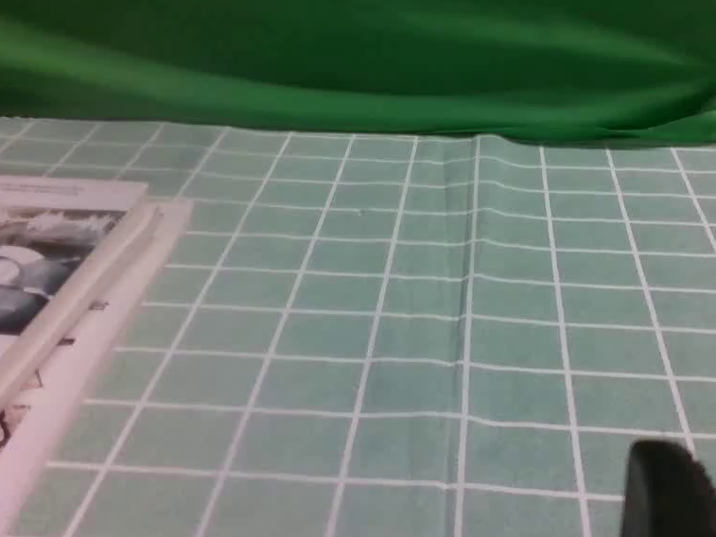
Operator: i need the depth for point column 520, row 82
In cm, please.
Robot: 59.6 cm
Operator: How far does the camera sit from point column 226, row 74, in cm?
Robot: 63.2 cm
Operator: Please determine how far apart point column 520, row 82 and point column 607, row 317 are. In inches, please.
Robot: 9.4 in
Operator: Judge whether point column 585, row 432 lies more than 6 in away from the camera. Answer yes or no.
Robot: Yes
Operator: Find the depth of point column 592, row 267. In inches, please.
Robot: 17.9 in
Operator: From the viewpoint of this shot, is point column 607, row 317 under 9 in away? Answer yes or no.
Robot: No
